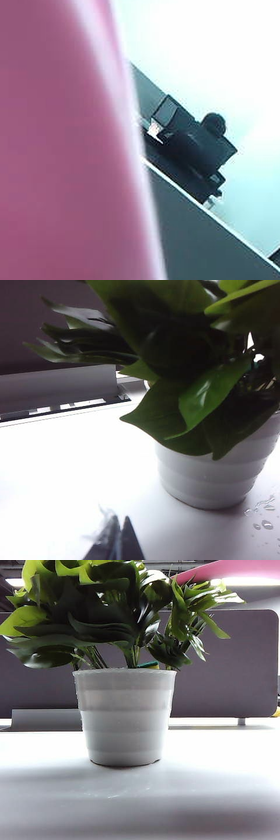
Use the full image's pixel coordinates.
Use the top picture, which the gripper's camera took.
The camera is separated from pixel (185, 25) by 4.66 meters.
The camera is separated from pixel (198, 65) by 4.77 meters.
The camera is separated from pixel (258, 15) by 4.75 meters.
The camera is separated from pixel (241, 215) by 4.29 meters.
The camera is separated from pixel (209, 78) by 4.83 meters.
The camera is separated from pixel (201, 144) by 2.63 meters.
